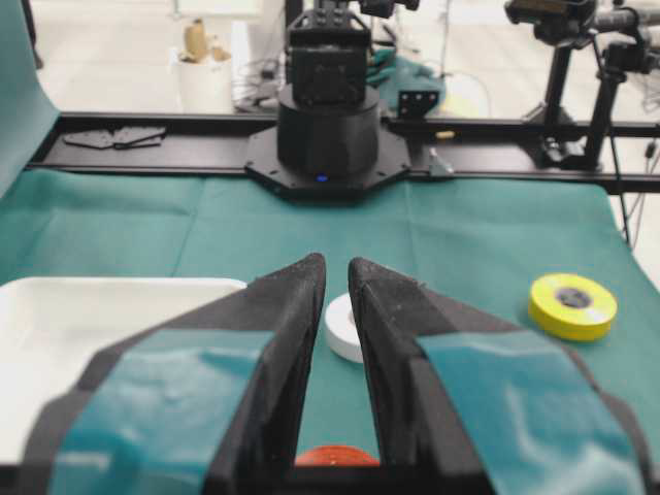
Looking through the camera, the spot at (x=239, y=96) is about 209.8 cm away.
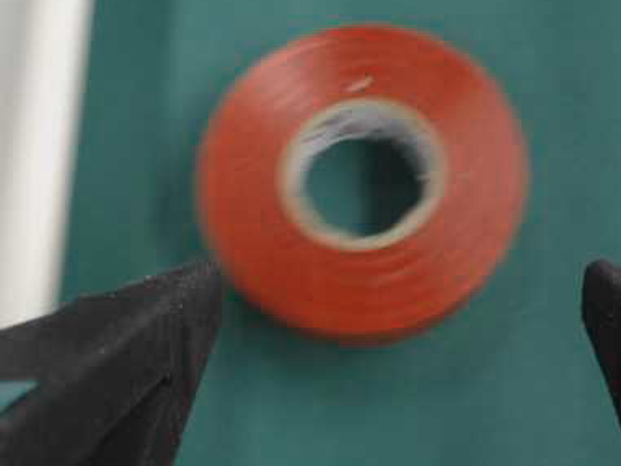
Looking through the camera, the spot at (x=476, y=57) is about 26.6 cm away.
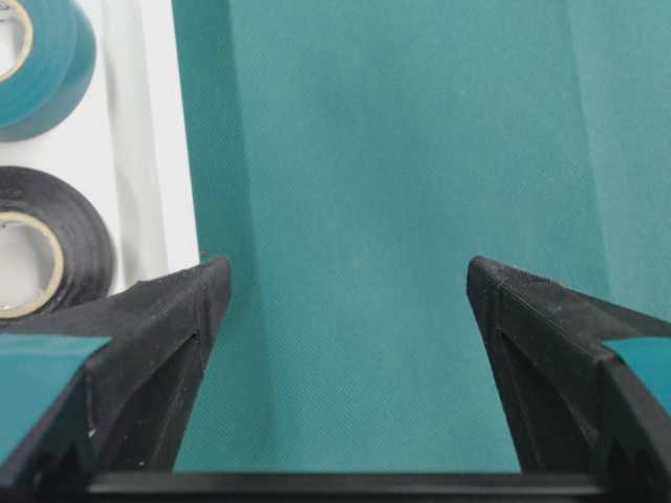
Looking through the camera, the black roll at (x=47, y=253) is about 26.2 cm away.
